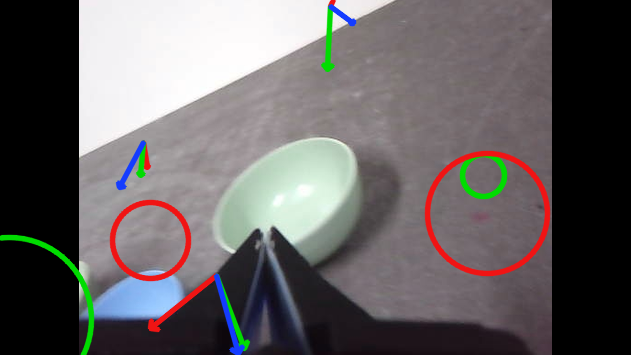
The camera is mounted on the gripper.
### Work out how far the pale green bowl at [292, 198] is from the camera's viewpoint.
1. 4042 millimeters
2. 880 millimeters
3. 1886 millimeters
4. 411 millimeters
4. 411 millimeters

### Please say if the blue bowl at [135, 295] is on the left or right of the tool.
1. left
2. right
1. left

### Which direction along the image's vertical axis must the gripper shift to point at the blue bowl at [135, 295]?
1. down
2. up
1. down

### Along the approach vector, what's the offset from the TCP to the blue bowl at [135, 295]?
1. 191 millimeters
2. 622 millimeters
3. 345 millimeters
1. 191 millimeters

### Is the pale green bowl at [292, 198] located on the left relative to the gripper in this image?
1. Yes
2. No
2. No

